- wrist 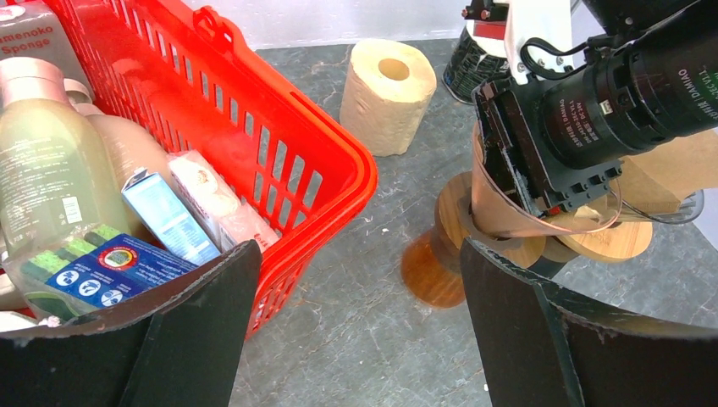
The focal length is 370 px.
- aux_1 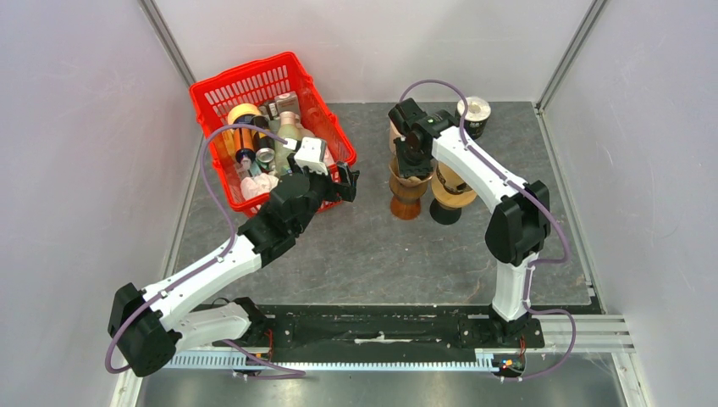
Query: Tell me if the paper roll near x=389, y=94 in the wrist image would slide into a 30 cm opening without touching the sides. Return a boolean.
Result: true
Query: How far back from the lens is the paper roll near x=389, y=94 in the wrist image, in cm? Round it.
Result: Approximately 42 cm.
